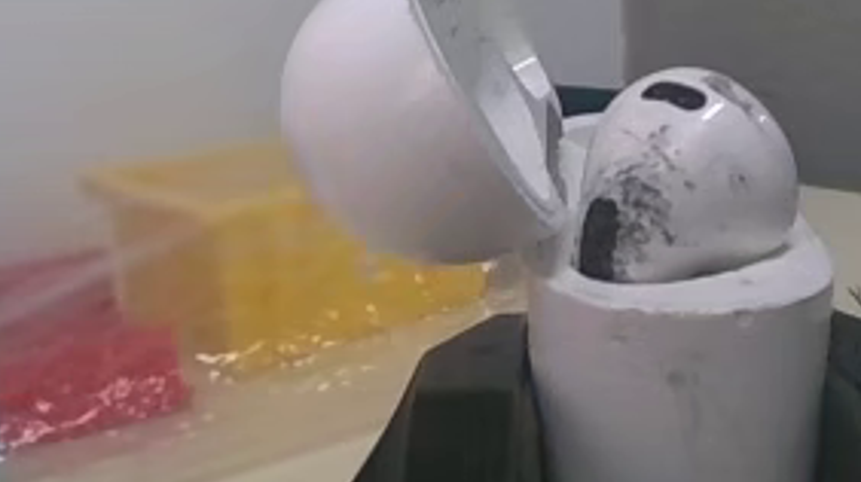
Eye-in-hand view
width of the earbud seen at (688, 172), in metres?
0.014 m
